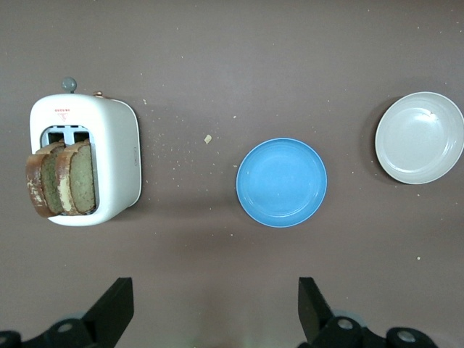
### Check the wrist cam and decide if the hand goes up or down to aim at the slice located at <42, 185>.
Up

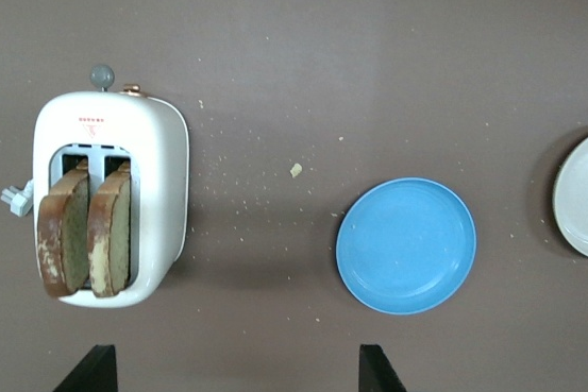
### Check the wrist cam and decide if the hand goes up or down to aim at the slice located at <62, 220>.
Up

